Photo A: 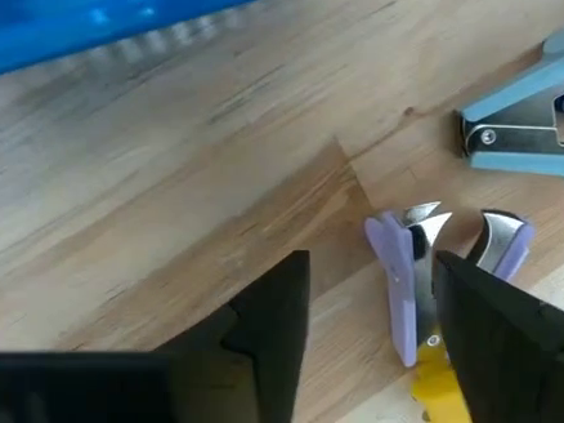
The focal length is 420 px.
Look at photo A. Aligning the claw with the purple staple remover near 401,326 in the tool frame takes 9 millimeters to the right and 24 millimeters down.
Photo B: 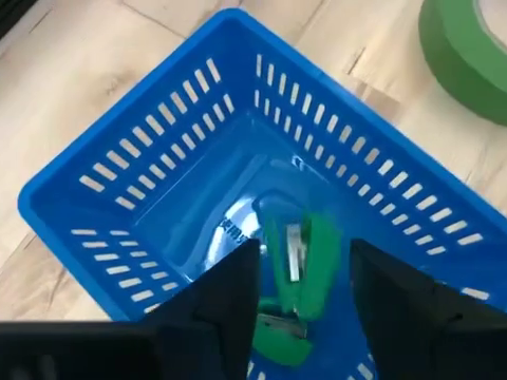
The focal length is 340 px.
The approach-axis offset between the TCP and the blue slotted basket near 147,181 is 57 millimeters.
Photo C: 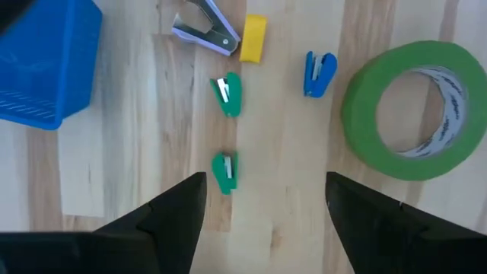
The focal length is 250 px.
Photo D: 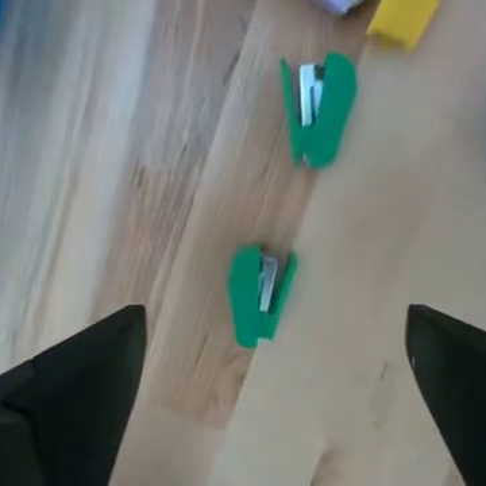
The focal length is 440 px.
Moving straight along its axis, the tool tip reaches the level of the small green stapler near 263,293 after 53 millimeters.
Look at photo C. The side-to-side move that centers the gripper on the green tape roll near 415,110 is 152 millimeters to the right.
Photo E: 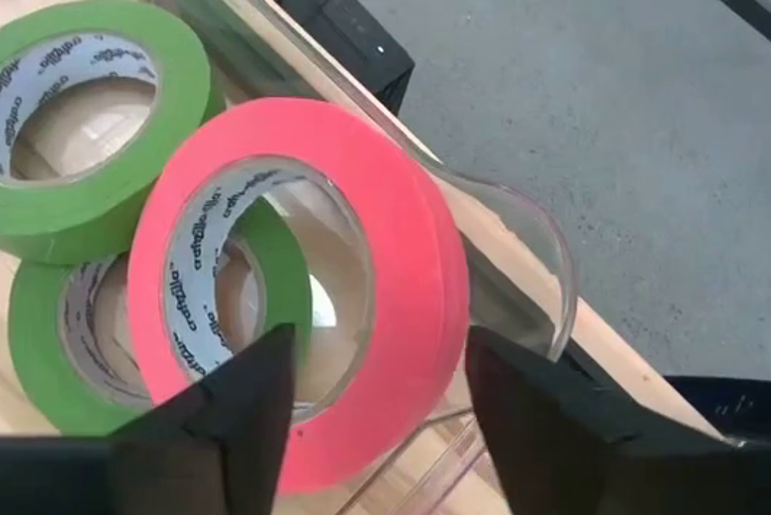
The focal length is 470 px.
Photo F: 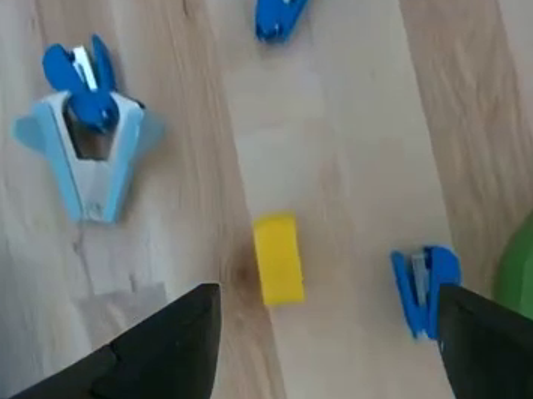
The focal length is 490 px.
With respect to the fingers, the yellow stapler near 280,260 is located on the left.
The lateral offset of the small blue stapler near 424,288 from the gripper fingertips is 47 millimeters to the right.
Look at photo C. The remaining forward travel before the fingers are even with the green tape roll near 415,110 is 133 millimeters.
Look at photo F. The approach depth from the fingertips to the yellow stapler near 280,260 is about 83 millimeters.
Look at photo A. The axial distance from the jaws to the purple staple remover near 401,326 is 7 millimeters.
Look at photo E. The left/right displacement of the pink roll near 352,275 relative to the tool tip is 5 millimeters to the left.
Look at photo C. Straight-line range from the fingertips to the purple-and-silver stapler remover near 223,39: 148 millimeters.
